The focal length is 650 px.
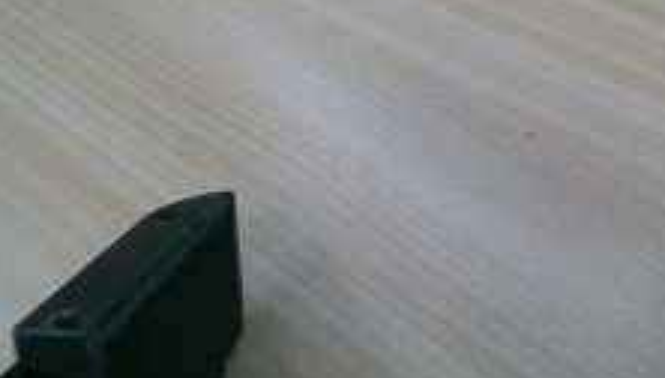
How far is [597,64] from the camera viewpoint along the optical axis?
121mm

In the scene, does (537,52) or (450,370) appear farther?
(537,52)

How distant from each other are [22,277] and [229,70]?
0.05 m

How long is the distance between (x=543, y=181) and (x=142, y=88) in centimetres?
7.8

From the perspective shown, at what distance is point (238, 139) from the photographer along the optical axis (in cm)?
12.3

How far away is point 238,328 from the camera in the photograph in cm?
10.5

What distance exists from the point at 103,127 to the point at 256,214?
0.117 feet

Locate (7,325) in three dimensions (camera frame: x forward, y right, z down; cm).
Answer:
(11.2, -5.1, 2.2)

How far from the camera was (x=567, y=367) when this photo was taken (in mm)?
96

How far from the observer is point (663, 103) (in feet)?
0.38

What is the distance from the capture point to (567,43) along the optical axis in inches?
4.88

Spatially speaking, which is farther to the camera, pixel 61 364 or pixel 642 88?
pixel 642 88

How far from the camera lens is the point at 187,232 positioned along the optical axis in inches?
3.09

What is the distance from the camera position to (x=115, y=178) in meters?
0.12

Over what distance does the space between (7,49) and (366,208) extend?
8.2 centimetres

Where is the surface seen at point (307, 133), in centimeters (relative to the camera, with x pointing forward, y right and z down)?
(12.2, -0.4, -1.0)

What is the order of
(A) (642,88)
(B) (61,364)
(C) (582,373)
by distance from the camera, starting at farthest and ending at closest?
1. (A) (642,88)
2. (C) (582,373)
3. (B) (61,364)

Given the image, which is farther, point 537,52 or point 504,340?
point 537,52

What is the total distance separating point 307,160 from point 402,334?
0.119 ft

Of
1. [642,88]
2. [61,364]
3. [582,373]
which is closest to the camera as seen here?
[61,364]

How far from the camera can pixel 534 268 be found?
0.10m

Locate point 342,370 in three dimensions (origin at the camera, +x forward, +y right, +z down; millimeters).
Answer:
(101, 2, 28)
